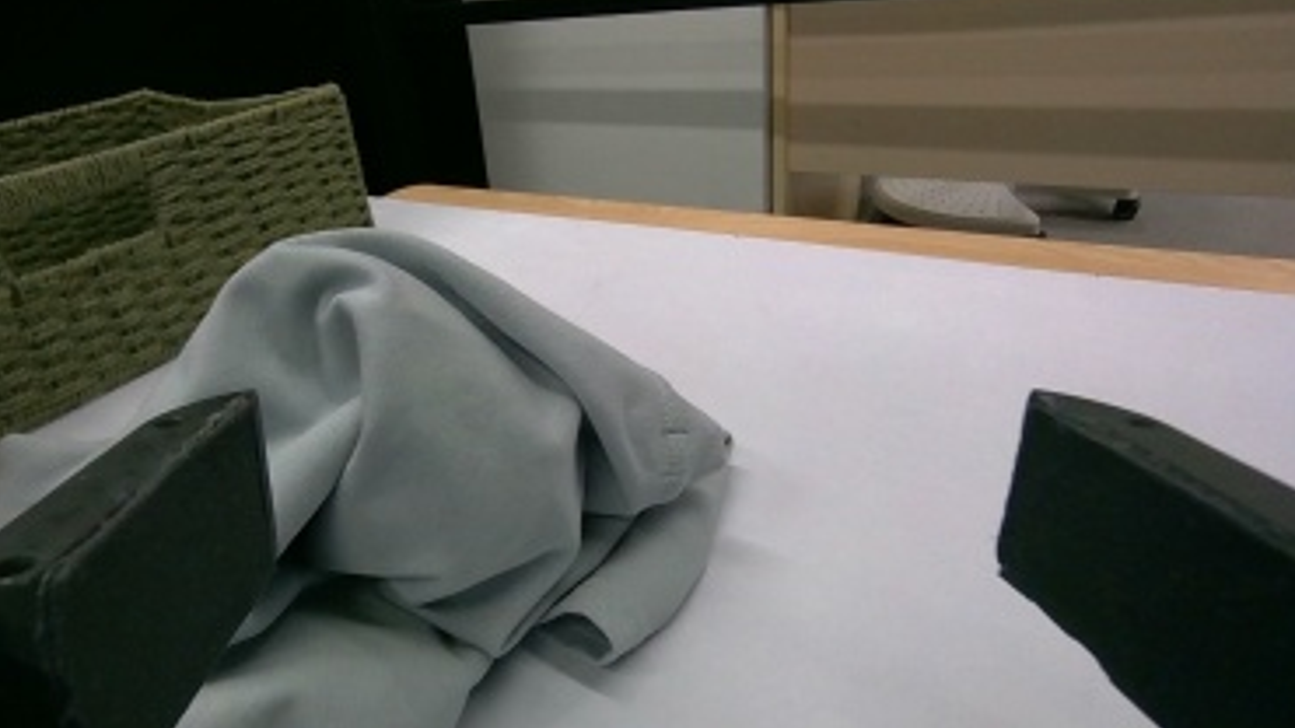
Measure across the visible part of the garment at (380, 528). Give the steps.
True size ≈ 13.6 cm
Endpoints: (221, 292), (481, 678)
Size in the image = sqrt((481 - 221)^2 + (678 - 292)^2) = 465 px
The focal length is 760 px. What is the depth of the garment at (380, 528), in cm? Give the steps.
Distance from the camera = focal length * true size / size in the image = 760 * 13.6 / 465 = 22.2 cm
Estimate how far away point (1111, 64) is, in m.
1.197
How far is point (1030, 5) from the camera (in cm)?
121.6
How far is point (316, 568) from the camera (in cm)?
21.4
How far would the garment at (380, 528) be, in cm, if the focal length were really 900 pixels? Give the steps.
Distance from the camera = focal length * true size / size in the image = 900 * 13.6 / 465 = 26.3 cm
